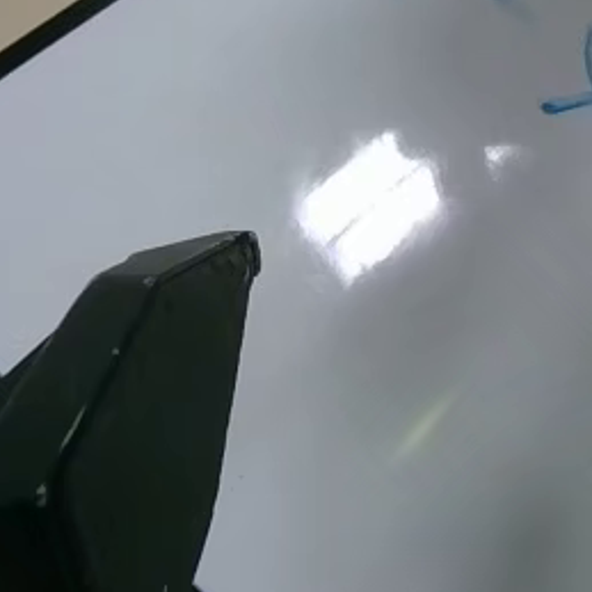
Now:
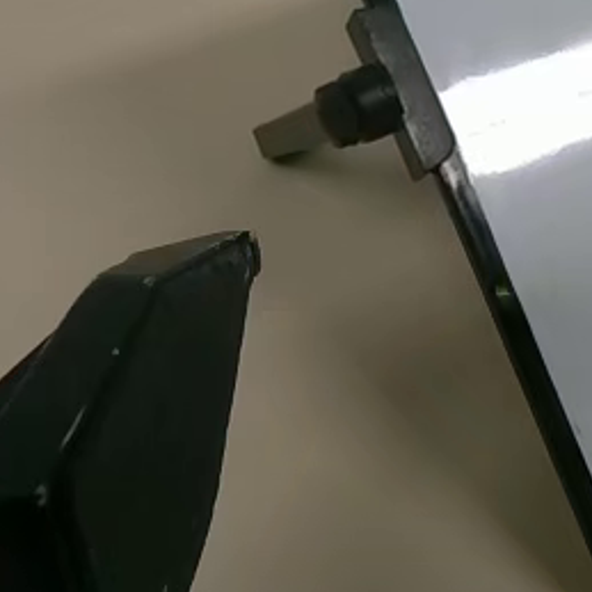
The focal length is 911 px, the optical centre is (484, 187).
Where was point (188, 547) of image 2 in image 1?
on the gripper
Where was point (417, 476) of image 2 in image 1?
out of view
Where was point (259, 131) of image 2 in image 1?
hidden
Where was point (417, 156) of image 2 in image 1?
hidden
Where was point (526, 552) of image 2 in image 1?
out of view
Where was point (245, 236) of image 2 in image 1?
on the gripper
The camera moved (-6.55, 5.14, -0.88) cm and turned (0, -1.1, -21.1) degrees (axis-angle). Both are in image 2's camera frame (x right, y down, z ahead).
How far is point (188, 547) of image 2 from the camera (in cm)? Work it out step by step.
Same point in image 1: it moves with the camera, so can't triangulate
Depth ≈ 8.1 cm
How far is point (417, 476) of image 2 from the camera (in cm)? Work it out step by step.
Same point in image 1: out of view, so can't triangulate
Depth ≈ 19.9 cm
